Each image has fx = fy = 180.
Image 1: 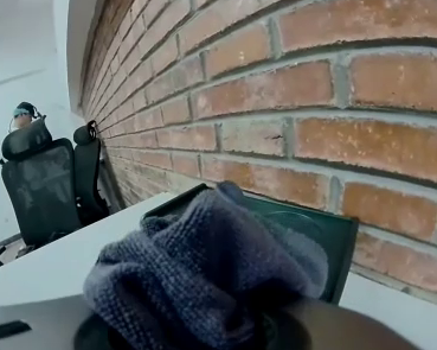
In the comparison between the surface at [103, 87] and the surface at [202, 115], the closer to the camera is the surface at [202, 115].
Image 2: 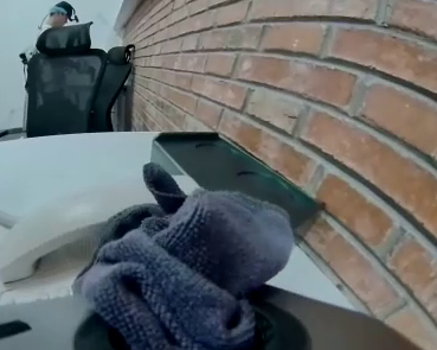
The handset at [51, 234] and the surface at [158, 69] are 85.8 centimeters apart.
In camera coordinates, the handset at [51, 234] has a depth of 8.6 centimeters.
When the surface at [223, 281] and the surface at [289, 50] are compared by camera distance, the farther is the surface at [289, 50].
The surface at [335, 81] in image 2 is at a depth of 19.9 centimeters.
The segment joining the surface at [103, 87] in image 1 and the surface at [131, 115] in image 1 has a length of 41.2 centimeters.
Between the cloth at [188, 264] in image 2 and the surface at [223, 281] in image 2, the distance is 1.8 centimeters.
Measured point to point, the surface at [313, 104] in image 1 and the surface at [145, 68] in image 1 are 40.9 centimeters apart.
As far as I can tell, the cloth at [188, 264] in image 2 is 6.8 centimeters from the camera.
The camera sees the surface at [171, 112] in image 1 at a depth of 37.8 centimeters.
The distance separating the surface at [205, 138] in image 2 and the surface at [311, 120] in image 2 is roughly 19.0 centimeters.
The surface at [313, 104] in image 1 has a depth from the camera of 17.6 centimeters.
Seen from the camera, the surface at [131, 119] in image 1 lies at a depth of 58.2 centimeters.
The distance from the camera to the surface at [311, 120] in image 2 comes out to 23.3 centimeters.
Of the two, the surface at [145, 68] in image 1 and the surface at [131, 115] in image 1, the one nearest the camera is the surface at [145, 68] in image 1.
